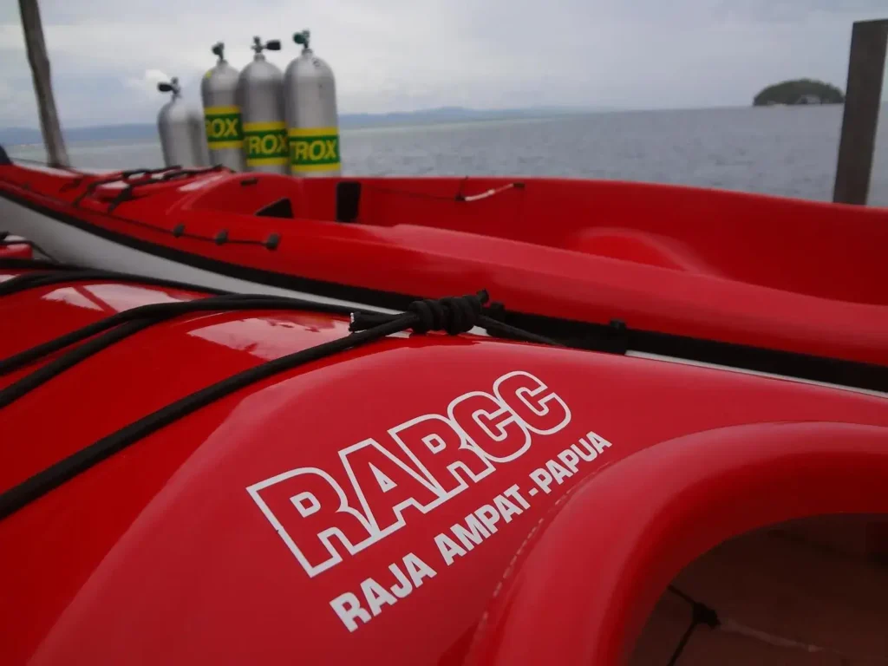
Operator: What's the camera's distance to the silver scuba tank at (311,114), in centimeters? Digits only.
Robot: 339.5
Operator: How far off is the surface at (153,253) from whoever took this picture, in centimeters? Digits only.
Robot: 239.7
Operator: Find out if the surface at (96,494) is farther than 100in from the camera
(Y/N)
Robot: N.
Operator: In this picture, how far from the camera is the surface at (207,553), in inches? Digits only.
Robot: 39.4
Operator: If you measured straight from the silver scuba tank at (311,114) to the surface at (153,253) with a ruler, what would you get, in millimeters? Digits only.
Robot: 1213
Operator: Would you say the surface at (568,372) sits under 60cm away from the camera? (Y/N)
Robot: N.
